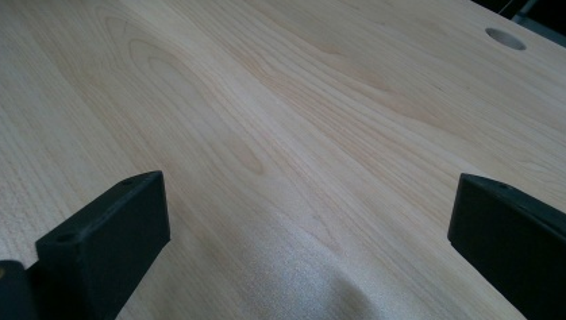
Q: Next: the light wooden table at column 280, row 134 or pixel column 382, row 309, which is closer to the camera? Use a full sentence.
A: Of the light wooden table at column 280, row 134 and pixel column 382, row 309, the shallower in depth is pixel column 382, row 309.
Q: Next: pixel column 418, row 239 or pixel column 418, row 131, which is closer to the camera? Use a full sentence.
A: Of pixel column 418, row 239 and pixel column 418, row 131, the shallower in depth is pixel column 418, row 239.
Q: Next: pixel column 461, row 218 or pixel column 400, row 153, which is closer to the camera? Use a full sentence.
A: Of pixel column 461, row 218 and pixel column 400, row 153, the shallower in depth is pixel column 461, row 218.
Q: Please compute the straight-line distance between pixel column 400, row 153 and the light wooden table at column 280, row 134. A rough figure will do. Use a full sentence.
A: A string stretched from pixel column 400, row 153 to the light wooden table at column 280, row 134 would measure 7 cm.
